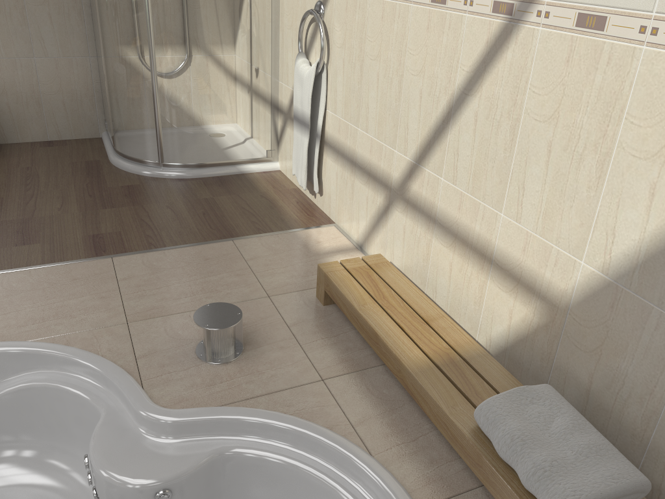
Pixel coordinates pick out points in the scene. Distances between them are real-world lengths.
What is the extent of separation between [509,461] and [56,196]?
2.47 meters

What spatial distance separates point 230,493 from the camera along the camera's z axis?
160 centimetres

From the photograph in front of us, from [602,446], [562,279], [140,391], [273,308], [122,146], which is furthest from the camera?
[122,146]

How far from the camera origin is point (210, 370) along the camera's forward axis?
174 cm

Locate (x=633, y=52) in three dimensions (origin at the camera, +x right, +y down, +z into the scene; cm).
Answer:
(63, -41, 120)

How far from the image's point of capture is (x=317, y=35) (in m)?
2.62

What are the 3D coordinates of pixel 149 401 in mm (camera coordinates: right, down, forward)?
(-502, 418, 1582)

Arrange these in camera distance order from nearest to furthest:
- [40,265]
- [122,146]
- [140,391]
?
[140,391]
[40,265]
[122,146]

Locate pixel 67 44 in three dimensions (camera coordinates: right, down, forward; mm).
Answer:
(-1576, -1220, 3430)

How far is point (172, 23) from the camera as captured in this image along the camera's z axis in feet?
9.30

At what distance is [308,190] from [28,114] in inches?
73.7

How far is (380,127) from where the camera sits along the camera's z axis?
2.22 meters

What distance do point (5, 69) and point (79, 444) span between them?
2.52 metres

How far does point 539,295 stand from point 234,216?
160 centimetres

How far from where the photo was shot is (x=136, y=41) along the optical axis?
2890 mm

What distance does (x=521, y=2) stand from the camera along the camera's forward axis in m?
1.47

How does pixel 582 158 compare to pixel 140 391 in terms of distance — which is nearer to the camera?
pixel 582 158

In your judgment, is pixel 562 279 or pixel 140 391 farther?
pixel 140 391

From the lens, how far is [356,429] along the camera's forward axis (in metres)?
1.56

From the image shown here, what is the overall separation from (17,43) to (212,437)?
2.86m

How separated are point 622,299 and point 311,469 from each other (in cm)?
87

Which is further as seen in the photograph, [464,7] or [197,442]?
[464,7]

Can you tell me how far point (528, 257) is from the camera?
5.17 feet
